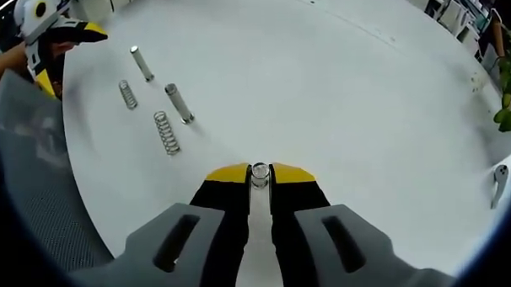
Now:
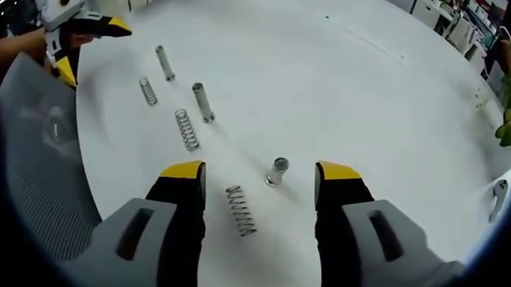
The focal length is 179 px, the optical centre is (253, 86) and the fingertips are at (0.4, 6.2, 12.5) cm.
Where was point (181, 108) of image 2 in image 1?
[160, 111]
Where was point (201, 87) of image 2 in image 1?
[175, 89]
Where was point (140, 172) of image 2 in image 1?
[126, 178]
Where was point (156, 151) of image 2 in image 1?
[140, 156]
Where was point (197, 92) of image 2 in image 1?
[171, 93]
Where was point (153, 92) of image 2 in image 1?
[132, 95]
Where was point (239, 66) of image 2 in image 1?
[219, 60]
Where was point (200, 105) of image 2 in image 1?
[176, 107]
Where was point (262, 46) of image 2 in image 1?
[245, 38]
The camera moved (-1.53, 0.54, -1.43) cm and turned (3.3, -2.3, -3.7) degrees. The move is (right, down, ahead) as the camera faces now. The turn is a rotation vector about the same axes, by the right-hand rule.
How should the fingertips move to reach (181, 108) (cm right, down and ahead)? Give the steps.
Match in image 1: (160, 111)
Lens distortion: too large to triangulate
Depth by eye ≈ 20.6 cm
Right of the camera ≈ -8.8 cm
Down from the camera ≈ 2.7 cm
Offset = (right, down, depth) - fingertips = (-8.8, 2.7, 20.6) - (0.4, 6.2, 12.5) = (-9.2, -3.5, 8.1) cm
Between the fingers? no
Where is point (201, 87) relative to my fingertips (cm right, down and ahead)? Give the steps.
Match in image 1: (175, 89)
Lens distortion: too large to triangulate
Depth by eye ≈ 16.9 cm
Right of the camera = (x - centre x) * depth / focal length = (201 - 253) * 16.9 / 179 = -4.9 cm
Down from the camera = (y - centre y) * depth / focal length = (87 - 86) * 16.9 / 179 = 0.1 cm
Offset = (right, down, depth) - fingertips = (-4.9, 0.1, 16.9) - (0.4, 6.2, 12.5) = (-5.3, -6.1, 4.4) cm
Between the fingers? no
